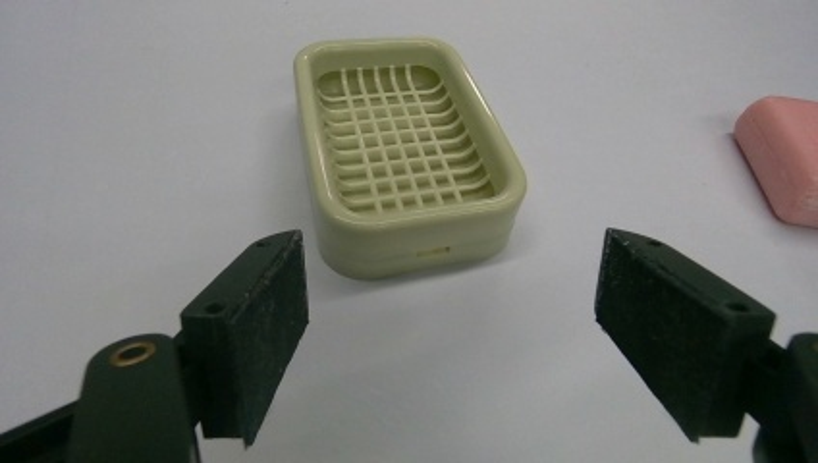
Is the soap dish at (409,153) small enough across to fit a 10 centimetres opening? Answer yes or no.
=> Yes
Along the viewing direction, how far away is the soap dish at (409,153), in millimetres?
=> 199 millimetres
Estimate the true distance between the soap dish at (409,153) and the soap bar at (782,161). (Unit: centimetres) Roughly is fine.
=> 19 centimetres
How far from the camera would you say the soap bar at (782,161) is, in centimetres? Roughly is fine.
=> 21 centimetres
